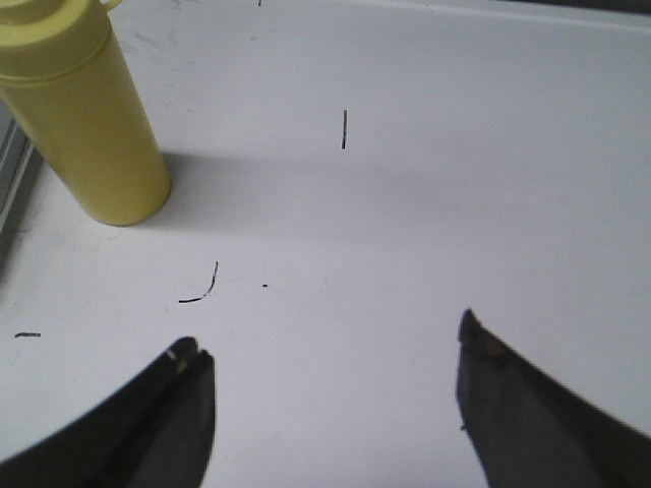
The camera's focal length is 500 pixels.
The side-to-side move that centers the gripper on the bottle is 120 millimetres left.
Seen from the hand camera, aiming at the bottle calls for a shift up.
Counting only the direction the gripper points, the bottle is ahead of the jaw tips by 139 millimetres.
